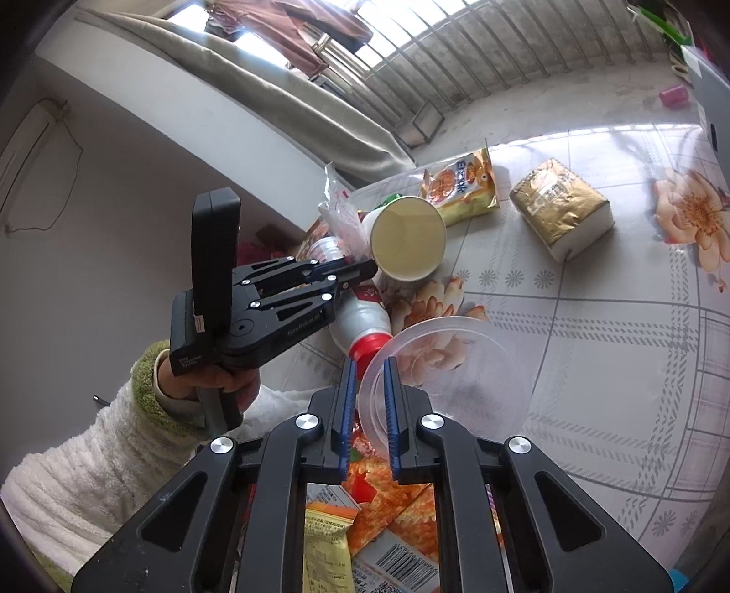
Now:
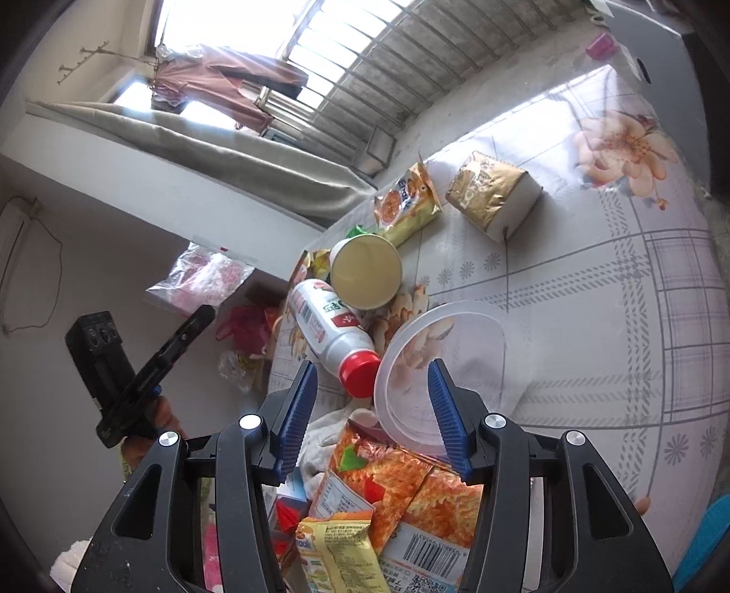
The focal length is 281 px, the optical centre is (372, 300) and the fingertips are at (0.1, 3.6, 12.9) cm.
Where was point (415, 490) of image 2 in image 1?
[410, 501]
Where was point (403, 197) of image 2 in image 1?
[458, 180]
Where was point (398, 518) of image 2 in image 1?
[383, 525]
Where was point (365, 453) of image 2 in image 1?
[362, 446]
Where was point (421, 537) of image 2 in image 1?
[402, 548]
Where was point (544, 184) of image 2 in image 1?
[616, 218]
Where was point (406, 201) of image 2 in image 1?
[461, 185]
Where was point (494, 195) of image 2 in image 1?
[569, 213]
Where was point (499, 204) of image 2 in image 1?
[572, 224]
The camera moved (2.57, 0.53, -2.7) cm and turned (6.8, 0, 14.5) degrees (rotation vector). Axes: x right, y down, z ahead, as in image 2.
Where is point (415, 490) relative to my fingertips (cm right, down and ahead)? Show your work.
Same point in image 1: (410, 501)
Lens distortion: too large to triangulate
Estimated depth ≈ 13.7 cm
Right of the camera ≈ 2.5 cm
Down from the camera ≈ 11.2 cm
From the fingertips = (right, down, depth) - fingertips = (2.5, 11.2, 13.7) - (0.1, 3.6, 12.9) = (2.4, 7.6, 0.8) cm
Between the fingers? no
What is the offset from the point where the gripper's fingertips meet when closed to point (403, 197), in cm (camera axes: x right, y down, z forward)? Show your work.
Same point in image 1: (458, 180)
Lens distortion: too large to triangulate
Estimated depth ≈ 31.1 cm
Right of the camera ≈ 3.5 cm
Down from the camera ≈ -12.0 cm
From the fingertips = (right, down, depth) - fingertips = (3.5, -12.0, 31.1) - (0.1, 3.6, 12.9) = (3.4, -15.6, 18.2) cm
Between the fingers? no
